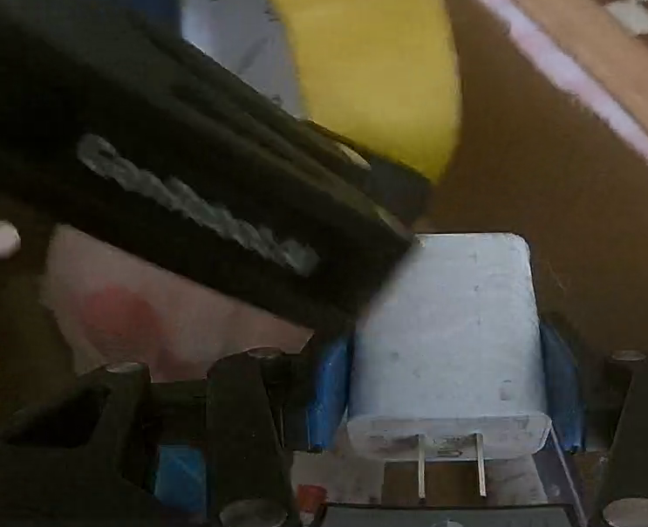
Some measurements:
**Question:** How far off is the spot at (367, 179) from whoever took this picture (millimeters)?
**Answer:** Roughly 132 mm

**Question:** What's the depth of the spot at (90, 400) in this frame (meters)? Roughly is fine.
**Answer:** Roughly 0.09 m

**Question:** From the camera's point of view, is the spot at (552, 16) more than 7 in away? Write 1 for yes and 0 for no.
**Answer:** 1

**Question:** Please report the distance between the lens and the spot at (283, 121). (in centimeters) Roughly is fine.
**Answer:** Roughly 11 cm

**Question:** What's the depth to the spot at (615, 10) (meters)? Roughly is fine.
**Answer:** Roughly 0.34 m

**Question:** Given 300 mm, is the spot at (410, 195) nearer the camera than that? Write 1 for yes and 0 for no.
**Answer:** 1

